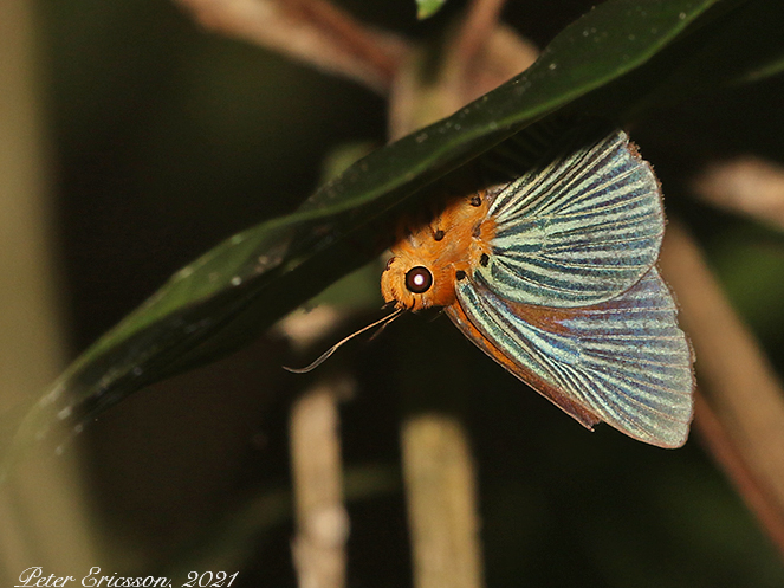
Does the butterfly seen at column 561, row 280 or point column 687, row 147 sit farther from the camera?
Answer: Point column 687, row 147
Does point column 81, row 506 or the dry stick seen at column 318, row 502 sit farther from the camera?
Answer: Point column 81, row 506
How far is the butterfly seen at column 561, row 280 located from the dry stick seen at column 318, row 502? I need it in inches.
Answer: ~1.3 inches
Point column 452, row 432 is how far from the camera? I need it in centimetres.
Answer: ~13.2 centimetres
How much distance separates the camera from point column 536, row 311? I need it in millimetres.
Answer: ~122 millimetres
